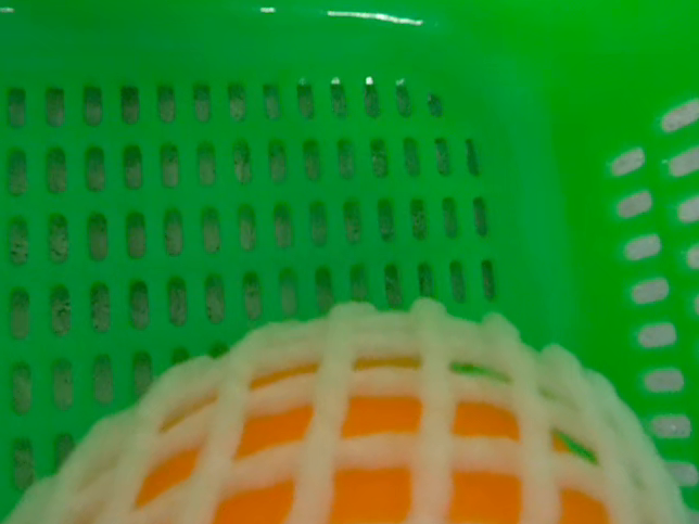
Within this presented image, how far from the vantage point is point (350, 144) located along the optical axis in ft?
0.449

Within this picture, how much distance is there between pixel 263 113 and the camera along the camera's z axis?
134 mm

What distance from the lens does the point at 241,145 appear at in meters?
0.133

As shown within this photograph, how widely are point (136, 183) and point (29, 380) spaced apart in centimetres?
3.6

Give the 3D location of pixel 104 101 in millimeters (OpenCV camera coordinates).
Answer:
(-44, -27, 128)

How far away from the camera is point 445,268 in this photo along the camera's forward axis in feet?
0.447

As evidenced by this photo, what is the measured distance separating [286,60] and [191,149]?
0.024 meters

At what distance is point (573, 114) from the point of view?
0.138 m

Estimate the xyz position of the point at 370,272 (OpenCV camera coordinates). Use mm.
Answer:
(3, 2, 133)

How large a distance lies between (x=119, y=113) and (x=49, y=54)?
0.052 feet

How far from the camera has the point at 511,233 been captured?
0.458 feet

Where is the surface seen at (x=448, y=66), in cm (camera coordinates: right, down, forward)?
(1.9, -3.6, 14.2)

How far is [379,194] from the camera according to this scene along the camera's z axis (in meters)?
0.136

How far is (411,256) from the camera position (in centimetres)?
13.5

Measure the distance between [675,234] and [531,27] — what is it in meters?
0.044

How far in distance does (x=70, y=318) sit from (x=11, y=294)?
0.010 m

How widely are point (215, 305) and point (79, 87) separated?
44mm

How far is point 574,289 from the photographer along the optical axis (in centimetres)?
14.0
